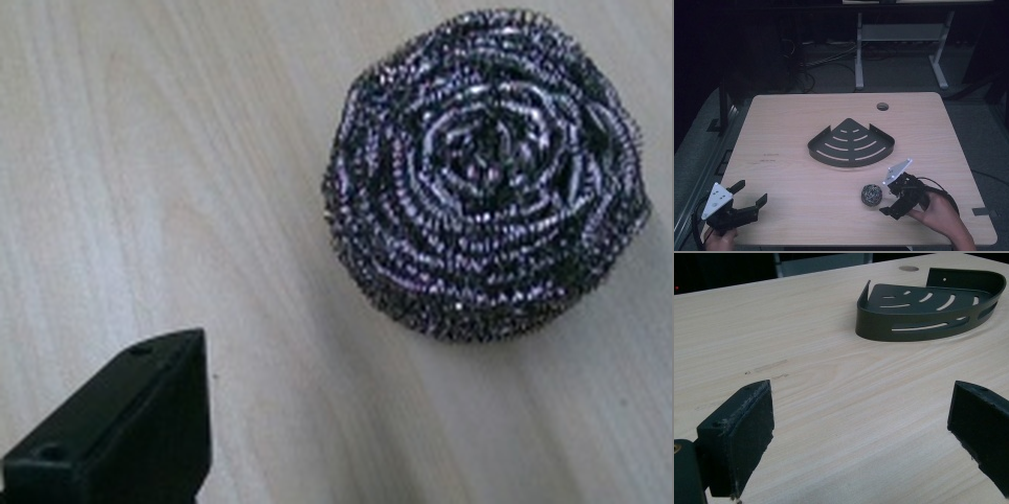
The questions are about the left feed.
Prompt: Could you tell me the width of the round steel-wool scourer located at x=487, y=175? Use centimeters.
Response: Something like 5.6 centimeters.

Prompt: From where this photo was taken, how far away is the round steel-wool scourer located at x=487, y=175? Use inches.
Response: Around 4.3 inches.

